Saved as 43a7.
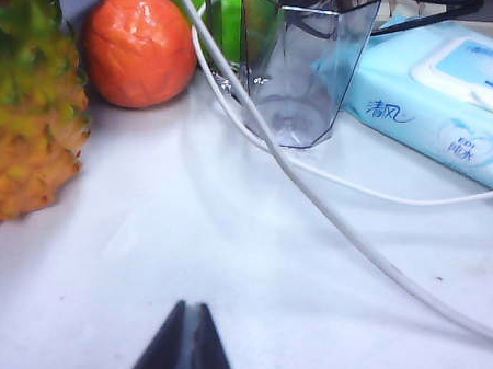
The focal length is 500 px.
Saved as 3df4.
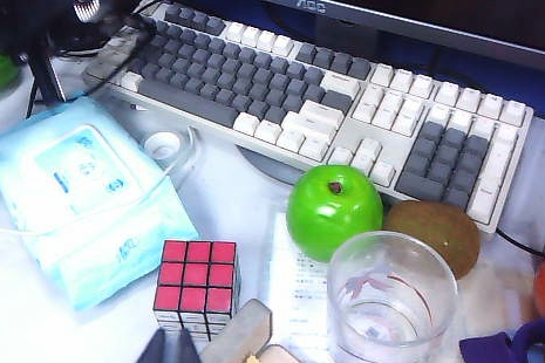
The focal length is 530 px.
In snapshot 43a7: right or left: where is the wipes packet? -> right
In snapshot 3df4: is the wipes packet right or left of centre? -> left
